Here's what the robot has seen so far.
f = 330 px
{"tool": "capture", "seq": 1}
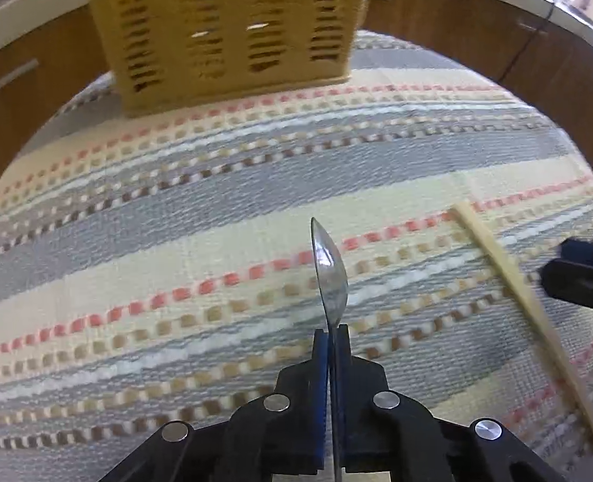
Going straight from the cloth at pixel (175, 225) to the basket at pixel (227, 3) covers 13.5 centimetres.
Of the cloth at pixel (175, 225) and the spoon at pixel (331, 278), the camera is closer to the spoon.
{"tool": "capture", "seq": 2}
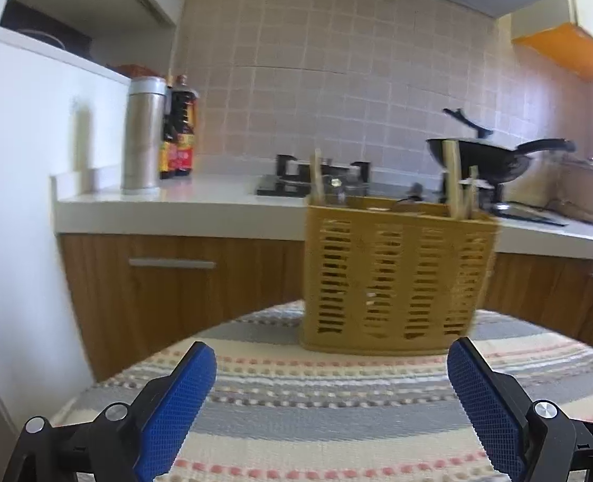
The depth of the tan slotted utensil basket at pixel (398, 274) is 27.6 centimetres.
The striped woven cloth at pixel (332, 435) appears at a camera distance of 20.5 centimetres.
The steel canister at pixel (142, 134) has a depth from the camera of 47.7 centimetres.
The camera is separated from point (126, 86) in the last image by 62.7 centimetres.
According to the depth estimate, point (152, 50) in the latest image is 84.2 centimetres from the camera.
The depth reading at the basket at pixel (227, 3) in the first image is 15.4 centimetres.
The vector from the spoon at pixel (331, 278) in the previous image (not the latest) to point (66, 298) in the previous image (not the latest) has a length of 14.3 centimetres.
